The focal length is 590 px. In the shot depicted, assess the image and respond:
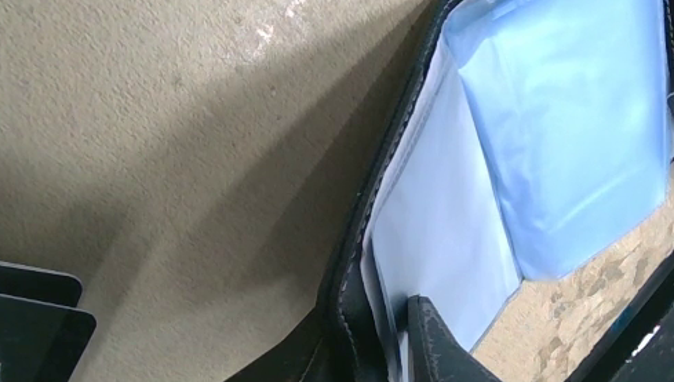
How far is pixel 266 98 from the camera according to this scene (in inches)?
5.36

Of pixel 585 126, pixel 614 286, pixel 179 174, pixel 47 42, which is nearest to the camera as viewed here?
pixel 47 42

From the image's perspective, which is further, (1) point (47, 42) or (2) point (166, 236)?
(2) point (166, 236)

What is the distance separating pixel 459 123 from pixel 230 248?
64 mm

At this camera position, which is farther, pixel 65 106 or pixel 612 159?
pixel 612 159

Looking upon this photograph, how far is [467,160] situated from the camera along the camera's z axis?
15.3 cm

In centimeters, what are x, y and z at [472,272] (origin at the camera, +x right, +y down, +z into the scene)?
(3.9, 2.3, 16.6)

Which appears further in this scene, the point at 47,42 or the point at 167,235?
the point at 167,235

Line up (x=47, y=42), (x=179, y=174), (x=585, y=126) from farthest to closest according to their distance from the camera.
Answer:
1. (x=585, y=126)
2. (x=179, y=174)
3. (x=47, y=42)

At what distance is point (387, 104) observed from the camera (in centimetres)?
15.0

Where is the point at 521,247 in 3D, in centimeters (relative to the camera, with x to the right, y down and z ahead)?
(5.7, 1.7, 17.6)

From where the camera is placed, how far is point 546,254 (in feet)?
0.585

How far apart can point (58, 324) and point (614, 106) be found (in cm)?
14.9

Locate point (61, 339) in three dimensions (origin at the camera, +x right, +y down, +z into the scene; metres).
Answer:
(-0.049, 0.027, 0.111)

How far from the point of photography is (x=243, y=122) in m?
0.136

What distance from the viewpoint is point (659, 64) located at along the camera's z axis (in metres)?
0.167

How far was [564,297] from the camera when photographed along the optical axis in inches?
8.59

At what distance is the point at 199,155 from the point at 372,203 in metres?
0.040

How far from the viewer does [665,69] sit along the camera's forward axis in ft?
0.558

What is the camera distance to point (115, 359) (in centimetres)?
14.6

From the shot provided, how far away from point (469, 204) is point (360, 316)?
0.159 ft

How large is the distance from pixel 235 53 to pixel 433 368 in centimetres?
7.8

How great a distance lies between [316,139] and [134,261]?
50mm
